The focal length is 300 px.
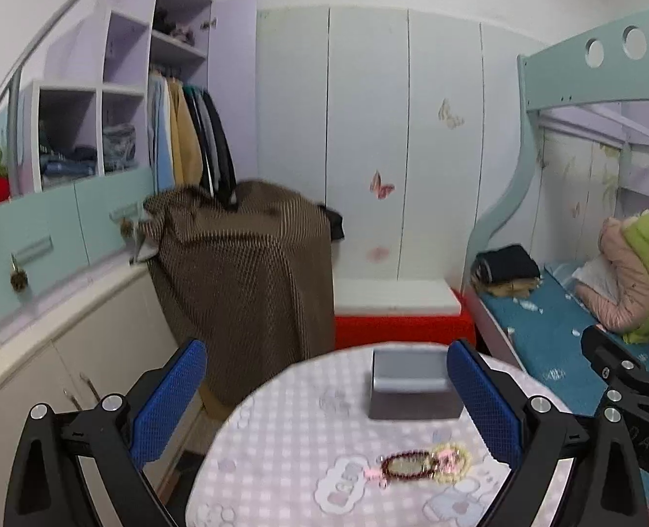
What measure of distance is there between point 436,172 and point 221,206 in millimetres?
1032

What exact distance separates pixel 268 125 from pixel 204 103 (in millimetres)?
350

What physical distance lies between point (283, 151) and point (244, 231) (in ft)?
2.49

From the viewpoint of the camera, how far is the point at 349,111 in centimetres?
130.7

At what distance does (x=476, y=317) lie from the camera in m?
1.32

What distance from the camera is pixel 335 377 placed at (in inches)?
19.46

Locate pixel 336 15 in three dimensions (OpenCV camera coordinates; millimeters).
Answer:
(54, -1228, 1115)

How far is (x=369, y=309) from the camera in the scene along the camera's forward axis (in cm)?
132.9

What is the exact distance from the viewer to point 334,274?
1614 millimetres

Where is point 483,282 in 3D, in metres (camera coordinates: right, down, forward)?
(0.761, 0.093, 1.300)

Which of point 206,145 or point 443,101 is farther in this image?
point 443,101

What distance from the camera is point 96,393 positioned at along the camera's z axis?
0.55 metres

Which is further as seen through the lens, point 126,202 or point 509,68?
point 509,68

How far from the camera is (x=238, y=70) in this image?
3.943ft

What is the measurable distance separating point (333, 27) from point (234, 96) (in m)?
0.60

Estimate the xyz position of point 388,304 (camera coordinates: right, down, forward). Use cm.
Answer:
(28.9, 18.5, 133.8)

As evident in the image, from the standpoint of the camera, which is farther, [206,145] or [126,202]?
[206,145]

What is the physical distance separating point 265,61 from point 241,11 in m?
0.33

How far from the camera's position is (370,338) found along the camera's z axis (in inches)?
52.26

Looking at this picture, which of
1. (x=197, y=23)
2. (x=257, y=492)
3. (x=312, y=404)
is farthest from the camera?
(x=197, y=23)

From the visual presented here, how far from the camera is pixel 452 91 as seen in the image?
120.6 cm

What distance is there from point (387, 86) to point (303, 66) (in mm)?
422

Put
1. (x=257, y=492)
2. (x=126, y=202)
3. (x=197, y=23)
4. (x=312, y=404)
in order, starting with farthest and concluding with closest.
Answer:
1. (x=197, y=23)
2. (x=126, y=202)
3. (x=312, y=404)
4. (x=257, y=492)
